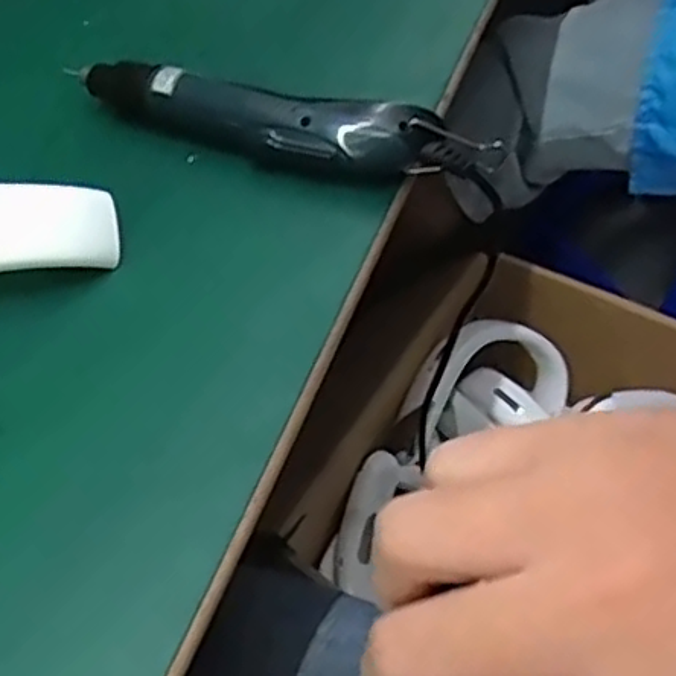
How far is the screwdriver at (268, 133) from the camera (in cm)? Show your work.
Edges: (84, 82), (501, 163)
True size across the view ≈ 23.7 cm
Size in the image = √((501 - 84)² + (163 - 82)²) = 425 px
Focal length ≈ 850 px
Distance = focal length · true size / size in the image = 850 · 23.7 / 425 = 47.4 cm
